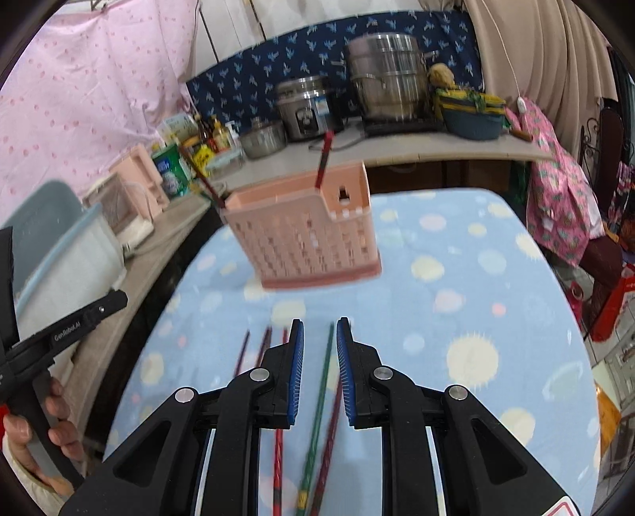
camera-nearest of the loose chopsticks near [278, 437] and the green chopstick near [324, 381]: loose chopsticks
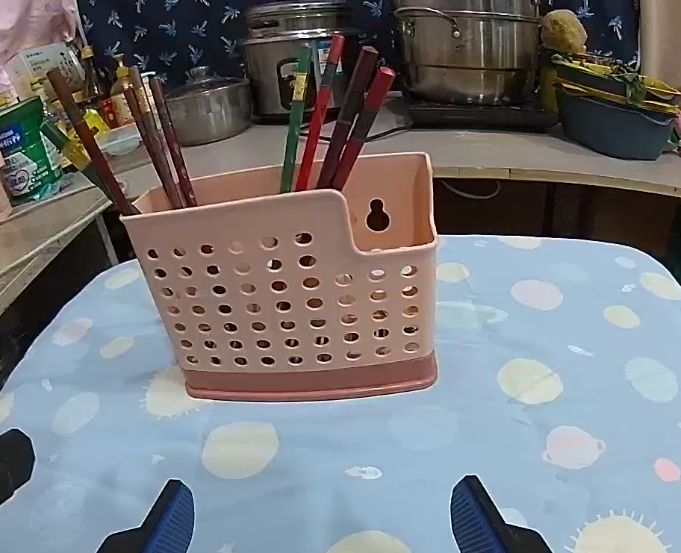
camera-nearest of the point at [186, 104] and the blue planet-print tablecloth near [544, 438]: blue planet-print tablecloth near [544, 438]
